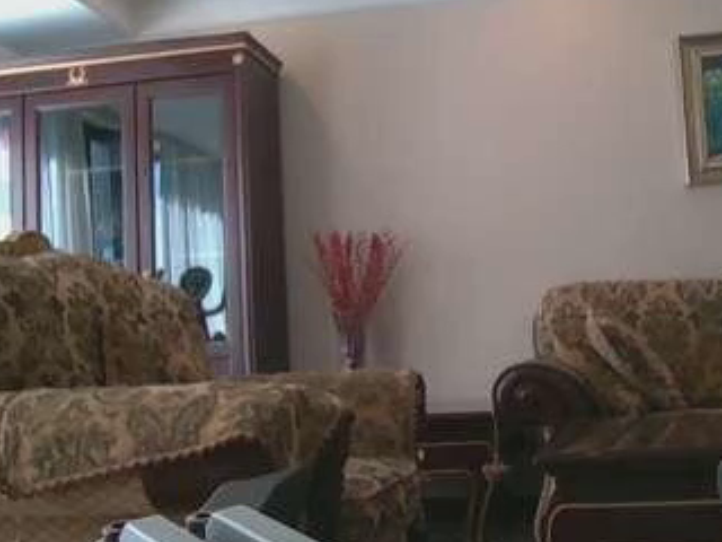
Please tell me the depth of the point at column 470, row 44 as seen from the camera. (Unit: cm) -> 388.2
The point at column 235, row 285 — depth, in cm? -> 365.5
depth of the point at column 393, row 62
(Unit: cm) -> 396.7
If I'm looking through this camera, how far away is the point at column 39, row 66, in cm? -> 388.7
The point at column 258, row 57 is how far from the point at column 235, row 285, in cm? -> 97.5
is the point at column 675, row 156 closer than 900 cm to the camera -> yes
